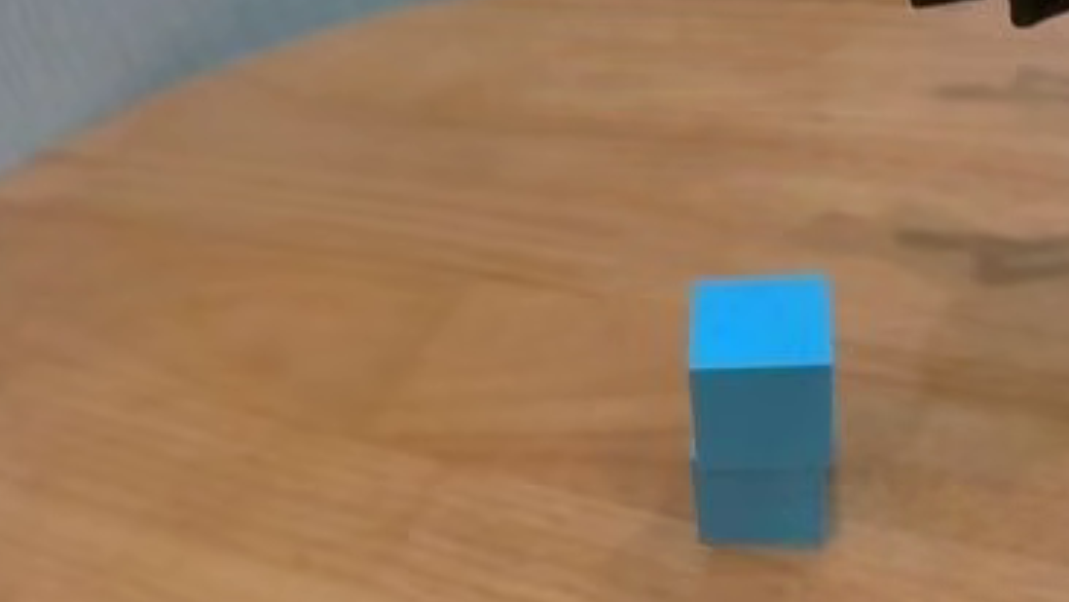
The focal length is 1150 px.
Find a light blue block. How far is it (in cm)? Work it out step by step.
Location: (760, 343)
Endpoints: (762, 279), (762, 466)
Size in the image = 466 - 279 = 187 px
Real size ≈ 4.1 cm
Distance from the camera = focal length · real size / size in the image = 1150 · 4.1 / 187 = 25.2 cm
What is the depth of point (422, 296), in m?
0.367
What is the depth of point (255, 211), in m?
0.419
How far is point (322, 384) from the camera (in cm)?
34.5
